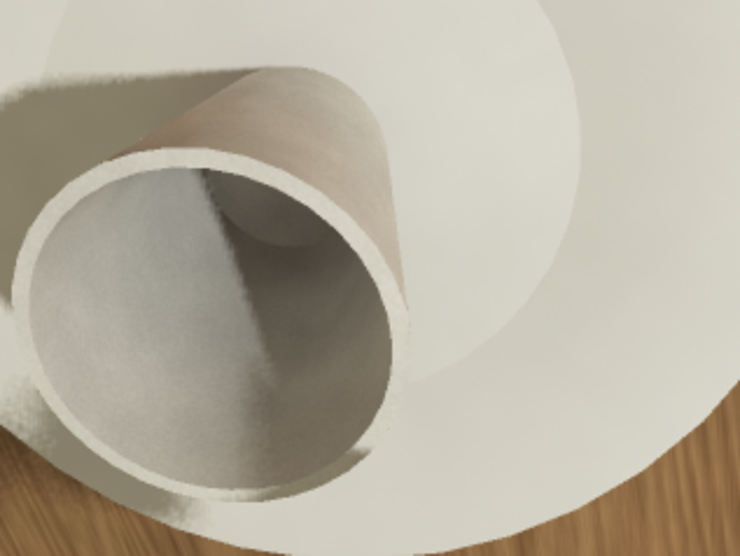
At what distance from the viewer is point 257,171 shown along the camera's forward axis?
132 mm

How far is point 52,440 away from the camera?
25.7 centimetres

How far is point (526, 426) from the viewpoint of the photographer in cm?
24.4

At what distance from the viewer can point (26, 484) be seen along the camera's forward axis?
28.7 cm

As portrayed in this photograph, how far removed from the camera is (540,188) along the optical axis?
222mm

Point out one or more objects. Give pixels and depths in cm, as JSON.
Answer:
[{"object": "plate", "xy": [493, 36], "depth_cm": 20.7}, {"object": "cup", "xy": [225, 295], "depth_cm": 20.7}]
